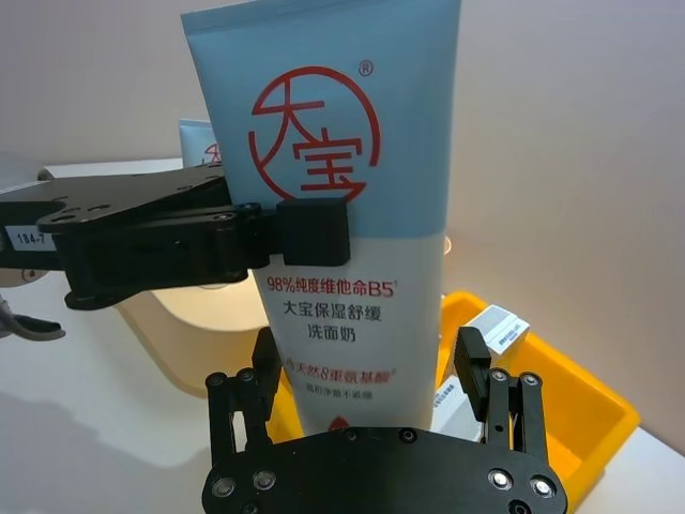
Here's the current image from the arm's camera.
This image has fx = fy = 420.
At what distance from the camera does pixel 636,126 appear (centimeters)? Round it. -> 36 centimetres.
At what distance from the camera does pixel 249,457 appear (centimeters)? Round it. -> 12 centimetres.
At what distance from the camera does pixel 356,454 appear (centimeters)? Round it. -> 11 centimetres.
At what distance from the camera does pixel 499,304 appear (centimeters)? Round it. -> 50 centimetres.
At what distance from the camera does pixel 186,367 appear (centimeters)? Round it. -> 33 centimetres.
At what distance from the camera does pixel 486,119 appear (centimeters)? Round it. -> 46 centimetres.
